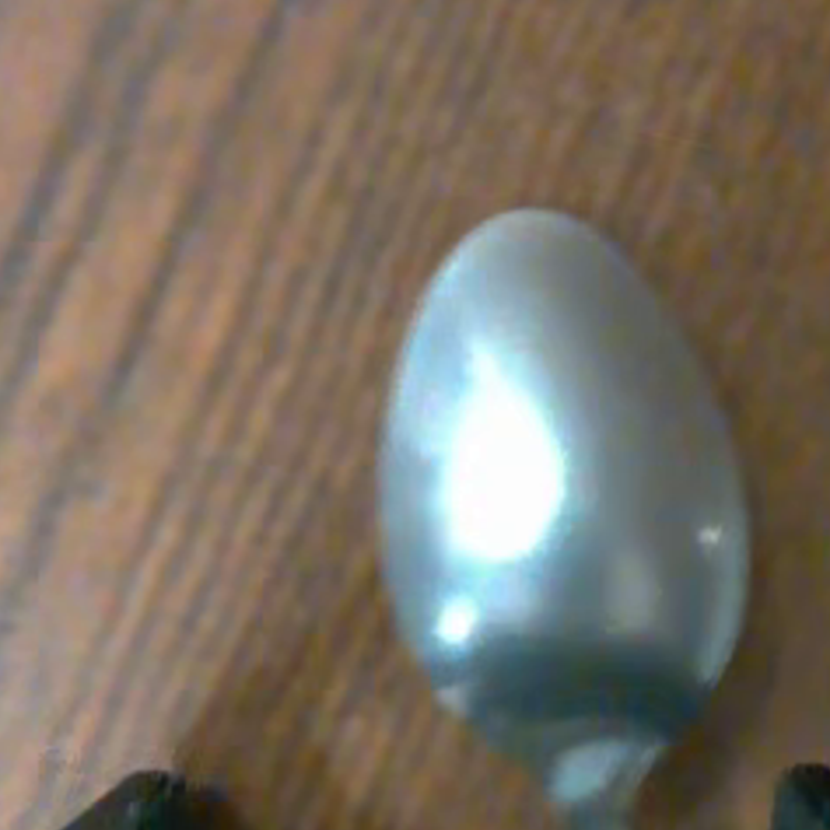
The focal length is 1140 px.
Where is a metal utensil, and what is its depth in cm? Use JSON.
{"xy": [562, 488], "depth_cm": 9.3}
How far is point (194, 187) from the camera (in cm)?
9.3
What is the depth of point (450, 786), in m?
0.104
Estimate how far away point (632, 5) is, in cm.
9.8
